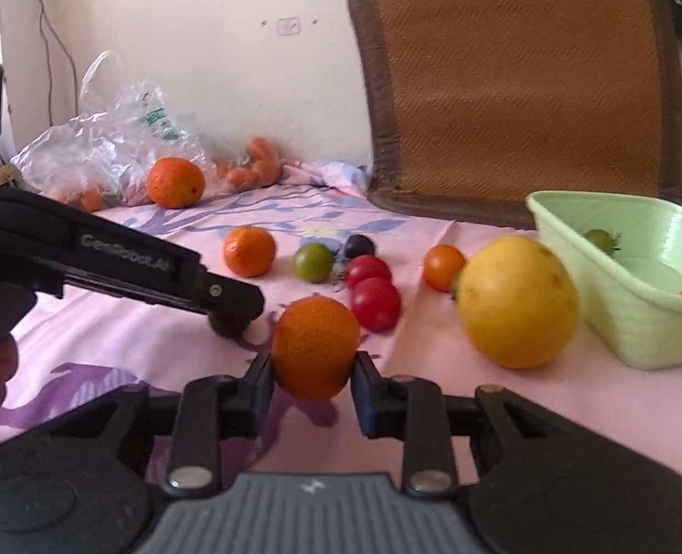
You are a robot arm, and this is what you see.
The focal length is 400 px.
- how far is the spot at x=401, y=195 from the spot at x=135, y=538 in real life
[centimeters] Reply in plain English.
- The direct distance between the spot at x=135, y=538 and the spot at x=401, y=195 works out to 42.6 cm.
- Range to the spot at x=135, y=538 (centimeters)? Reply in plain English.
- The distance between the lens and the spot at x=135, y=538 is 4.1 cm.
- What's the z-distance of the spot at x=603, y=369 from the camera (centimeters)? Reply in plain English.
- The camera sees the spot at x=603, y=369 at a depth of 17.9 cm.
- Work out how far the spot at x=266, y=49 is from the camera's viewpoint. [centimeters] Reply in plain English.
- The camera is separated from the spot at x=266, y=49 by 49.0 cm.
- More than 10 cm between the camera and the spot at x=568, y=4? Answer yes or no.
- Yes.
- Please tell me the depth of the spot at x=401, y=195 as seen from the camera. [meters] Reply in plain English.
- From the lens, the spot at x=401, y=195 is about 0.437 m away.
